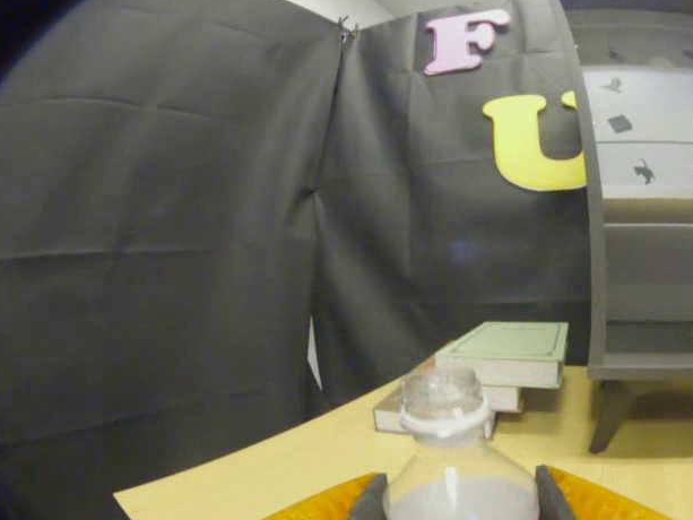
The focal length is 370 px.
what is distance of pixel (647, 276) to the camera
Use mm. A rough figure will do.

463 millimetres

what is distance of pixel (279, 384) to the camera
Use mm. A rough figure will do.

904 millimetres

what is distance of pixel (485, 106) to the camera
Use mm. A rough figure will do.

859 millimetres

what is distance of pixel (335, 419) to the camera
Use mm. A rough figure will do.

541 millimetres

what is distance of pixel (674, 325) to the camera
Use mm. A rough figure will do.

405 millimetres

what is distance of pixel (574, 362) to the camera
Use mm. A rough figure will do.

661 millimetres

Camera distance of pixel (461, 416), in mm? A rough figure will do.

96 millimetres

how far between pixel (485, 106) and pixel (279, 384)
Use mm. A rough figure will do.

1005 millimetres

